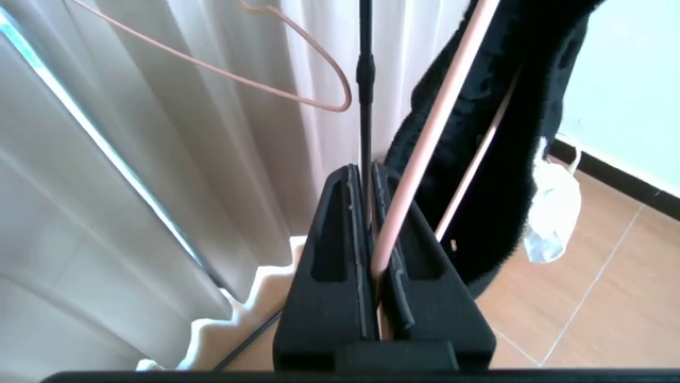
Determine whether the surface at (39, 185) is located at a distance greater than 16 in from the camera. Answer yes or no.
Yes.
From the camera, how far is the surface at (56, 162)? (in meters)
It's about 0.533 m away.
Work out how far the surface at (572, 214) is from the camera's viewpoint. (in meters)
Close to 1.017 m.
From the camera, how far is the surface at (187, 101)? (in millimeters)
I'd estimate 640 mm.
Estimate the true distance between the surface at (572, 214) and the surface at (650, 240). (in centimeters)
~53.9 cm
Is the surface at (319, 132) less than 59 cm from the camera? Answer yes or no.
No.
